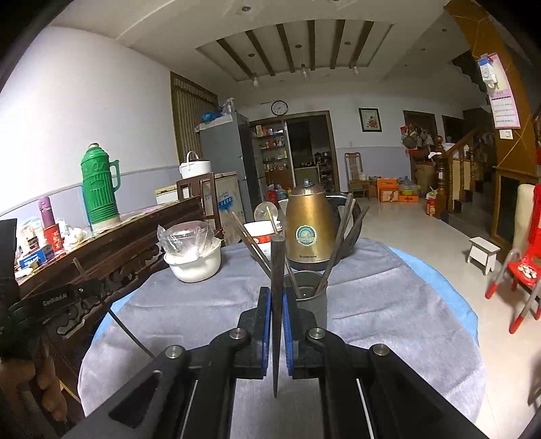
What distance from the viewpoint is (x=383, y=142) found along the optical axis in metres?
3.853

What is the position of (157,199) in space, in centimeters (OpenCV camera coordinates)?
(-113.0, -38.1, 177.8)

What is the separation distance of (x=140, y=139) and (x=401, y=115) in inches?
198.72

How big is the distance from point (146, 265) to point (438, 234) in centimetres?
273.4

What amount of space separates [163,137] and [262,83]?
2681 mm

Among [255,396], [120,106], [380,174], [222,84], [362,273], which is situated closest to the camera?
[255,396]

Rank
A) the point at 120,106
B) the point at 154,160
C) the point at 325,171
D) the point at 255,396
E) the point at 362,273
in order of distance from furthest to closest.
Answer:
the point at 325,171
the point at 154,160
the point at 120,106
the point at 362,273
the point at 255,396

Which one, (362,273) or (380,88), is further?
(380,88)

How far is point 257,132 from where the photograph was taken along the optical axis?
4290 mm

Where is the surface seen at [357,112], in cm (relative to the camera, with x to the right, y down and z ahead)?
(185.1, -277.2, 372.7)

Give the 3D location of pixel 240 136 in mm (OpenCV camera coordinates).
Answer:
(-468, -1454, 2715)

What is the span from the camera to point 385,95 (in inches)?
133.67

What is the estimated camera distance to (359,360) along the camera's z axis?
67 mm

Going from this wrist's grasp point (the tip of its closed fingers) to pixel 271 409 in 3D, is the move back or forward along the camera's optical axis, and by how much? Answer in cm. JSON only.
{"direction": "forward", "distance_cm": 7.0}

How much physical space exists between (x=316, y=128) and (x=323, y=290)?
15.952 feet

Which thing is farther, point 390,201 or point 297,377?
point 390,201

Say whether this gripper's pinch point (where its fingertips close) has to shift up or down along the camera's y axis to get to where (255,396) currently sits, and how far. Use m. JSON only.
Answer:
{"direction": "down", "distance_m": 0.178}

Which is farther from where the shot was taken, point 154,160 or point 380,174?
point 380,174

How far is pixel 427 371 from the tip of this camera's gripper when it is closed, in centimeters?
27.3

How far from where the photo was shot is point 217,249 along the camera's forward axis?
583mm

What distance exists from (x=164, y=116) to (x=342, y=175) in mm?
3700

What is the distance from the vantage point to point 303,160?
15.581 ft

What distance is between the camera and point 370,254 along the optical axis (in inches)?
22.11

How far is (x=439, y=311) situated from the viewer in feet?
0.908

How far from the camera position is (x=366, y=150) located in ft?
13.116

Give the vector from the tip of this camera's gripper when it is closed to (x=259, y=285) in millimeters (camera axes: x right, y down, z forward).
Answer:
(-35, 80, 373)

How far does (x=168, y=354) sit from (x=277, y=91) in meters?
4.998
